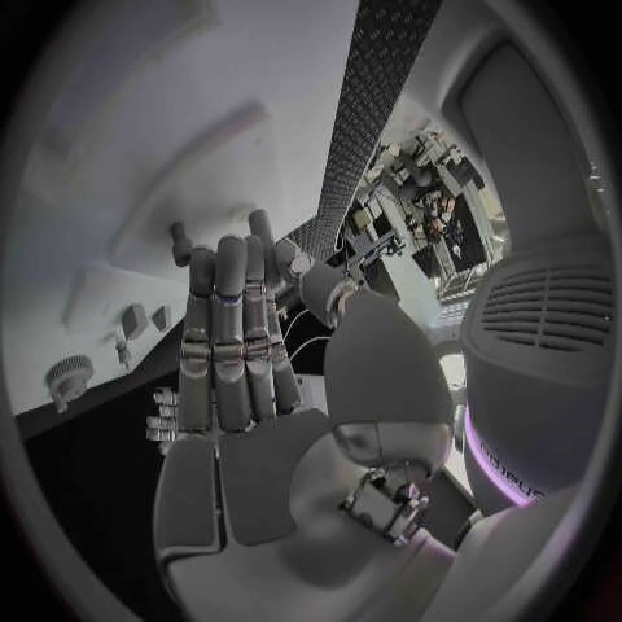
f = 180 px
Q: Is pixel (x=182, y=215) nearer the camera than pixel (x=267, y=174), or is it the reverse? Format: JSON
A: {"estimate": "pixel (x=182, y=215)"}
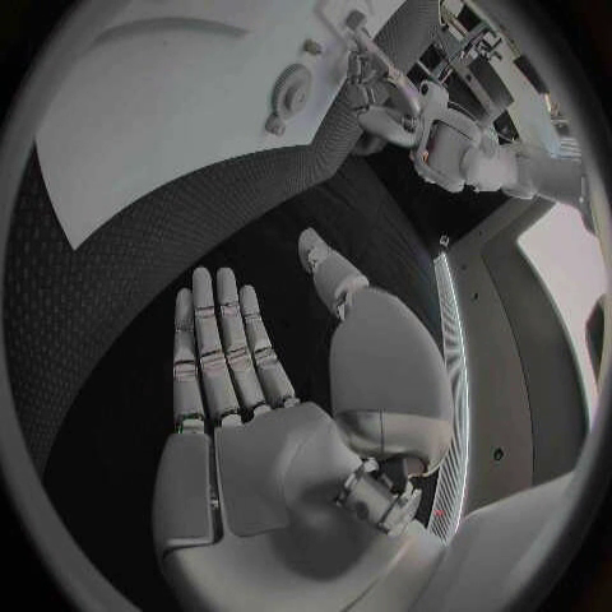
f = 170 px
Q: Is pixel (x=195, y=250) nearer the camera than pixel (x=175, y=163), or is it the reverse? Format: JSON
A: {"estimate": "pixel (x=175, y=163)"}
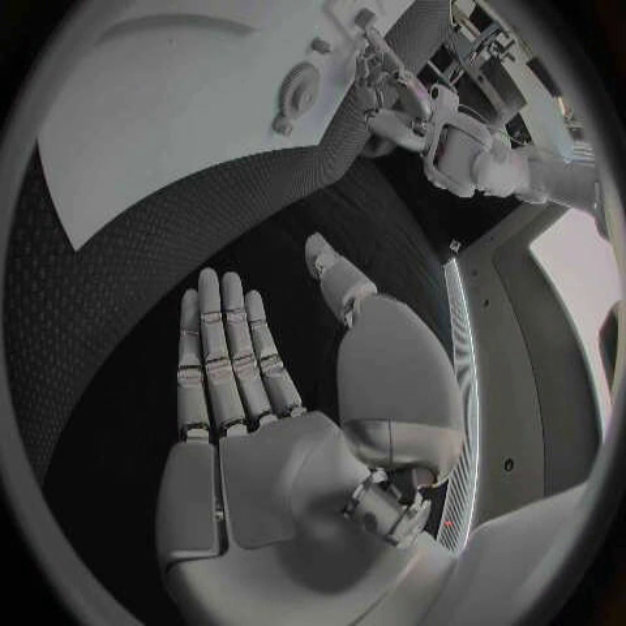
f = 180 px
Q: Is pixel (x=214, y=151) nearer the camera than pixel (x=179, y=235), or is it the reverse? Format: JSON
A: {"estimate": "pixel (x=214, y=151)"}
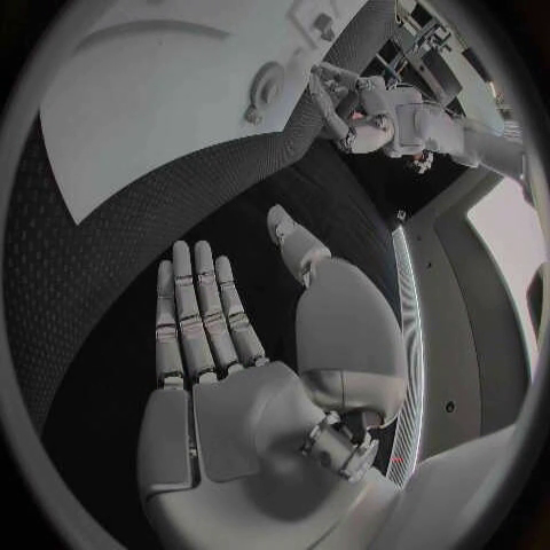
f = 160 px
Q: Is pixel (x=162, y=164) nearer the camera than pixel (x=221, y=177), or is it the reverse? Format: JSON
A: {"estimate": "pixel (x=162, y=164)"}
